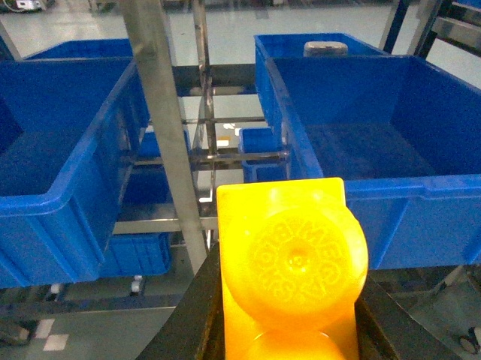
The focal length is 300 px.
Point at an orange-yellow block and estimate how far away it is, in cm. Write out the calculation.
Position in the image: (289, 266)
Opposite edges: (221, 275), (367, 267)
Span in the image = √((367 - 221)² + (275 - 267)²) = 146 px
Actual span ≈ 3.2 cm
Depth = focal length × actual span / span in the image = 300 × 3.2 / 146 = 6.6 cm
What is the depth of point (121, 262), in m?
0.868
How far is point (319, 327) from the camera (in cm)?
6.6
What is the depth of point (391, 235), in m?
0.370
